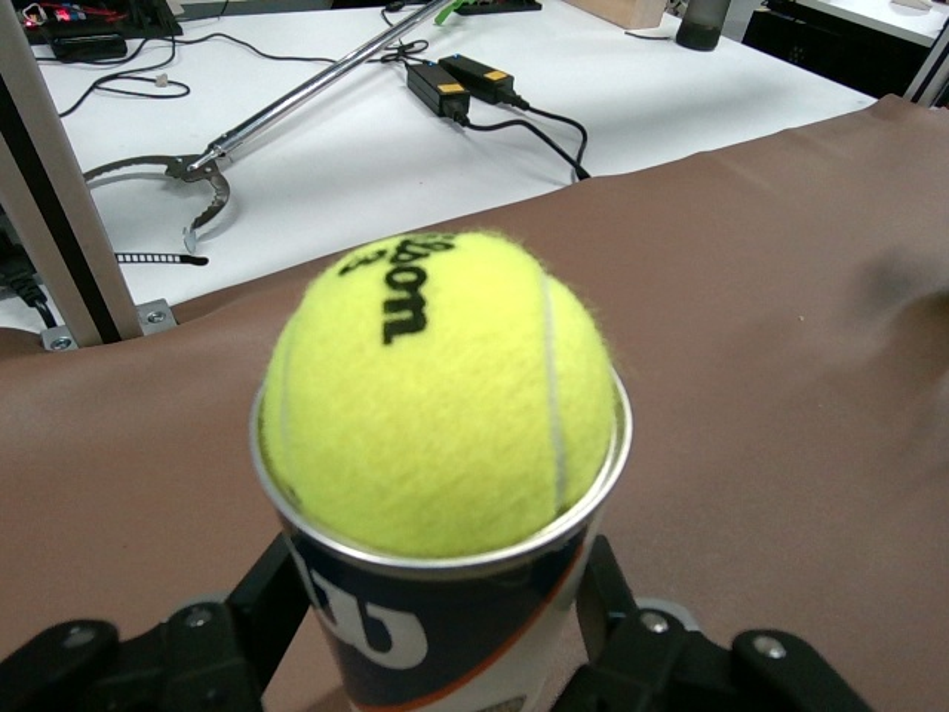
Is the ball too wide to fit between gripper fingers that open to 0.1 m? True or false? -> False
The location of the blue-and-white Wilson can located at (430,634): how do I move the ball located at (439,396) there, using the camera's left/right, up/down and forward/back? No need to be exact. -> 0.00 m left, 0.04 m down, 0.02 m forward
